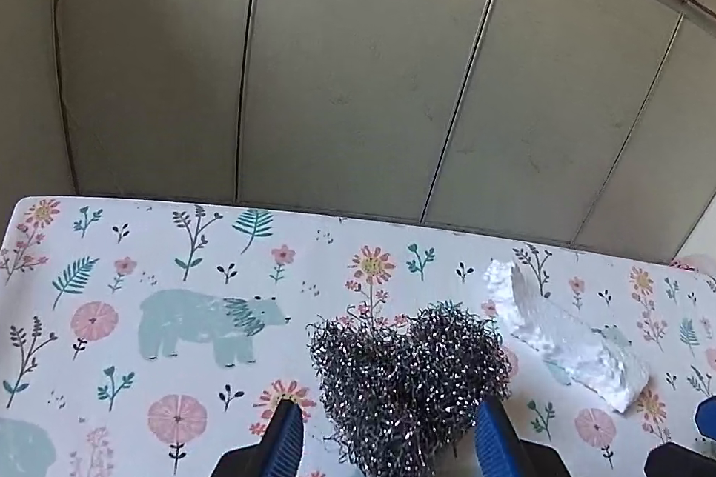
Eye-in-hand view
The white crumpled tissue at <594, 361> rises two centimetres from the table.
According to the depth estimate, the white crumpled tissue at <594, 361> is twenty centimetres from the camera.
